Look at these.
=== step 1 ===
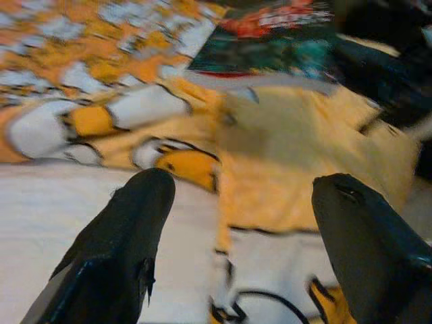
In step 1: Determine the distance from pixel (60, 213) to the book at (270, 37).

33.3 cm.

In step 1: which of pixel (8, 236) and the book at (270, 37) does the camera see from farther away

Pixel (8, 236).

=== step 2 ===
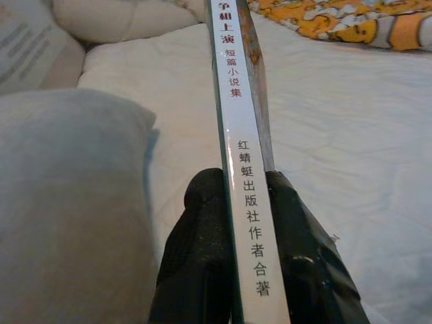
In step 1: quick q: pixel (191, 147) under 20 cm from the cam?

No.

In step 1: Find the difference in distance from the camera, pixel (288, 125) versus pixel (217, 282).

16.6 cm.

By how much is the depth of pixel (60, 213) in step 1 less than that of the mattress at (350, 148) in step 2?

10.6 cm.

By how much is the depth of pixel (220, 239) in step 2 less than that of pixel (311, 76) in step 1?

15.7 cm.

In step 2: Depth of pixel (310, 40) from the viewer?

89.5 cm.

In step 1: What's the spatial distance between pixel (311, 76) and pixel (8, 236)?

38.5 cm.

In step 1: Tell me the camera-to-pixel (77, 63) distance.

62.1 cm.

